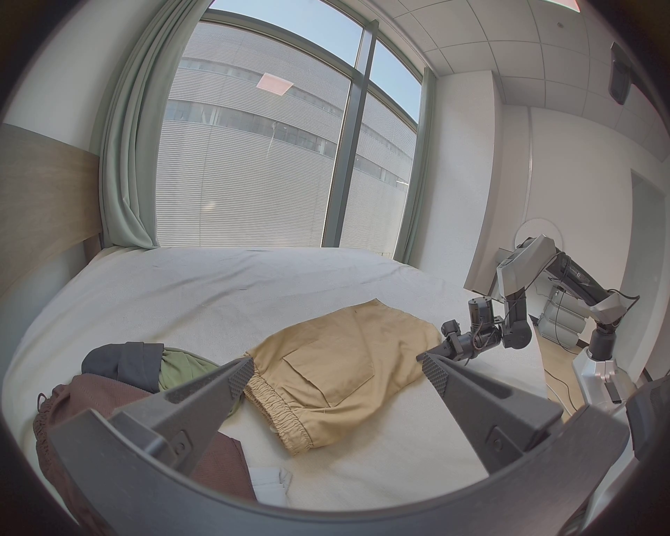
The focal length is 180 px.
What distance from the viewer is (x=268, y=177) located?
3.740 ft

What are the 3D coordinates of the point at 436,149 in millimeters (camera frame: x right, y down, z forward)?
(1188, -1404, 1711)

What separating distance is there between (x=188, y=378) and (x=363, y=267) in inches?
37.70

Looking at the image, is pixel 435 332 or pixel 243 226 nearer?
pixel 435 332

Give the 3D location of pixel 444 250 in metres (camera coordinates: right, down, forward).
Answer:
(1.240, -0.214, 1.850)

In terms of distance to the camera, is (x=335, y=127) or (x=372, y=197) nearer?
(x=335, y=127)

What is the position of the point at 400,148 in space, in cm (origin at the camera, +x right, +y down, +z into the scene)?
(74.5, -136.4, 174.3)

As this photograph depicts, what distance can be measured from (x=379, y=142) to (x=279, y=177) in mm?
1086

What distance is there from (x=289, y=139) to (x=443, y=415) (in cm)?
157.7

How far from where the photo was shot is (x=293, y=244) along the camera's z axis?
1.433 metres

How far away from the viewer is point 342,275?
2.782 ft

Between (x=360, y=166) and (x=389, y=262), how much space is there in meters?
0.920

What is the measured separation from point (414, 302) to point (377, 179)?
143.8cm

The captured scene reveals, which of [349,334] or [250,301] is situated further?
[250,301]

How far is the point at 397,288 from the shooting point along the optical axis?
805 millimetres

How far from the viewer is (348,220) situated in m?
1.621

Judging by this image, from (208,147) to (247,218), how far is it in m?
0.532

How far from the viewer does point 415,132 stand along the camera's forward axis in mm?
1829

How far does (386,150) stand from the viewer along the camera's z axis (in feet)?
5.334

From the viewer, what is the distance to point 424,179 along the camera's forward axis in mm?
1838

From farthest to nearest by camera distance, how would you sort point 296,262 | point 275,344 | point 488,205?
point 488,205
point 296,262
point 275,344

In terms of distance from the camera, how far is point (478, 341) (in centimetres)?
29.0

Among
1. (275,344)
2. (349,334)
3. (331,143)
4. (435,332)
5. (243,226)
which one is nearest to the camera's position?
(275,344)
